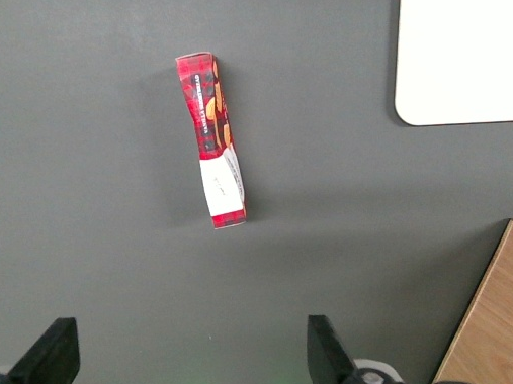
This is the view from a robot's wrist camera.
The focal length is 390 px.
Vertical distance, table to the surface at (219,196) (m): 0.097
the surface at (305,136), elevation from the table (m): 0.000
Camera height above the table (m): 0.570
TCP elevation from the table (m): 0.425
